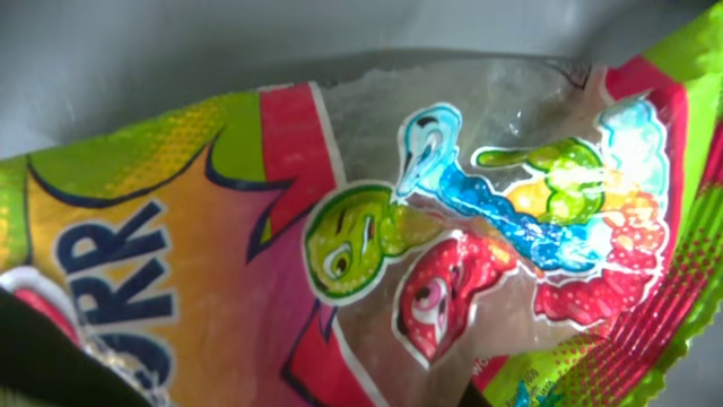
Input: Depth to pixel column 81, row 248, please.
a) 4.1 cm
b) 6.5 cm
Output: b
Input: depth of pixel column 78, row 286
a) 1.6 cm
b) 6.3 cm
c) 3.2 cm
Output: b
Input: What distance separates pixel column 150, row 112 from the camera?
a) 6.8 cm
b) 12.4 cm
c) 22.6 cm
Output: b
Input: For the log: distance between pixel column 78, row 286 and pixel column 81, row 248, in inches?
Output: 0.3 in
